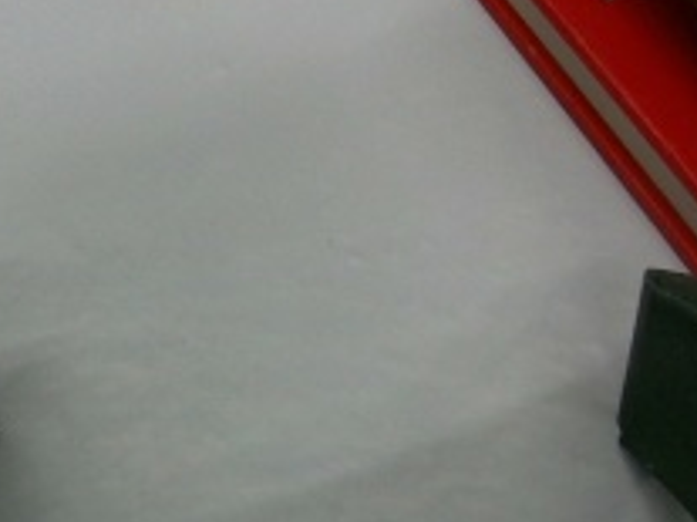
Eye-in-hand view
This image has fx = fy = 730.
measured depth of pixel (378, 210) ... 12 centimeters
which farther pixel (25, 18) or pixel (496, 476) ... pixel (25, 18)
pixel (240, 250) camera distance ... 11 centimeters
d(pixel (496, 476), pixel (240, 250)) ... 5 centimeters
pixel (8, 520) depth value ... 9 centimeters
